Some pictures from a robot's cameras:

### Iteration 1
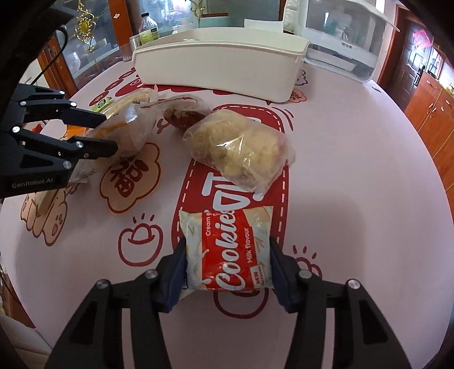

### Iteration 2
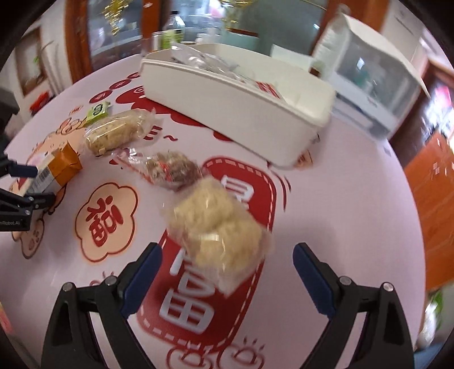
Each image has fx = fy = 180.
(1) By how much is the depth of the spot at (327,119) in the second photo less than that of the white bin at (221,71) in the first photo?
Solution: 53 mm
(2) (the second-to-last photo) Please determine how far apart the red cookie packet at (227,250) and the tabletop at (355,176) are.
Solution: 163 mm
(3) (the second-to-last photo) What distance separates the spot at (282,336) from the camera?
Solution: 91 mm
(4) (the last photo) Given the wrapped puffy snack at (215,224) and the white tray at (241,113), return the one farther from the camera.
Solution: the white tray
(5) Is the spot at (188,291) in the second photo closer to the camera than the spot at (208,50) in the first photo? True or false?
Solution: true
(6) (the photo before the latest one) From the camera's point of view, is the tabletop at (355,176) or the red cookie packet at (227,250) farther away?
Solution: the tabletop
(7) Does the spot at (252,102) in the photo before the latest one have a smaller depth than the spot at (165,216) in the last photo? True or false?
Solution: false
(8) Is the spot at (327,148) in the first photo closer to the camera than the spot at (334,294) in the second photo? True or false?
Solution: false
